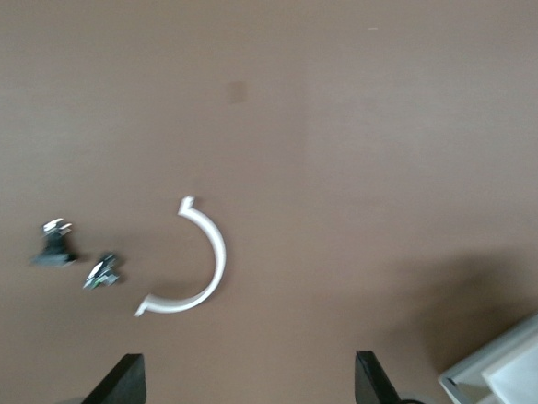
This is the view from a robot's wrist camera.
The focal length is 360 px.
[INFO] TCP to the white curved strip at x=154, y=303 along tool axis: 0.376 metres
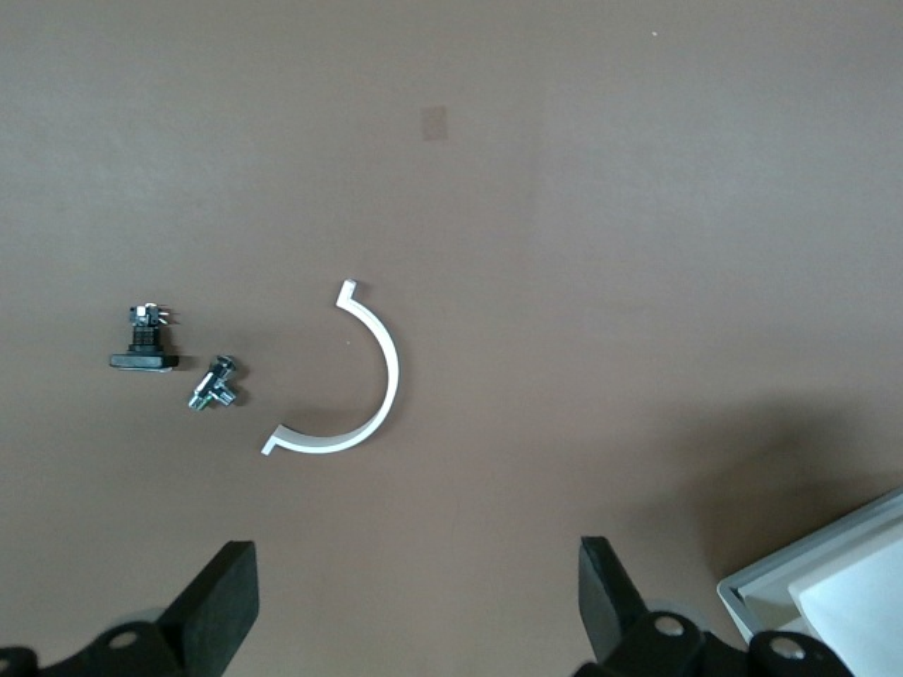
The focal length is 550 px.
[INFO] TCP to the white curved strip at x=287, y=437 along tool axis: 0.385 metres
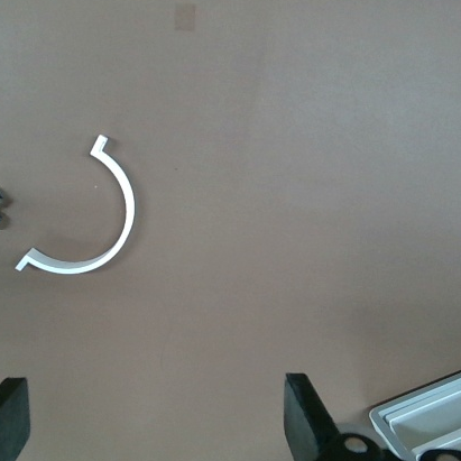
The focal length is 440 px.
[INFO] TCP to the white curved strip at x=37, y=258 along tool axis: 0.376 metres
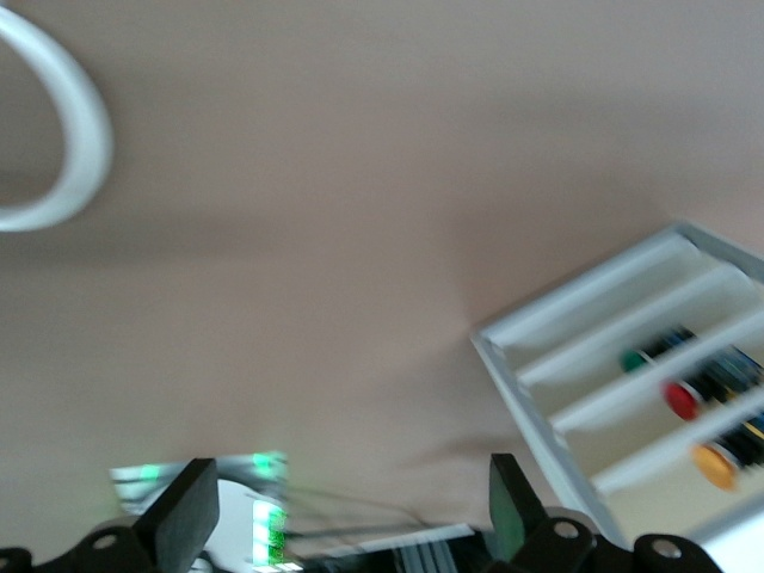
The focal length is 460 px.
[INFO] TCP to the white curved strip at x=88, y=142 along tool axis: 0.198 metres
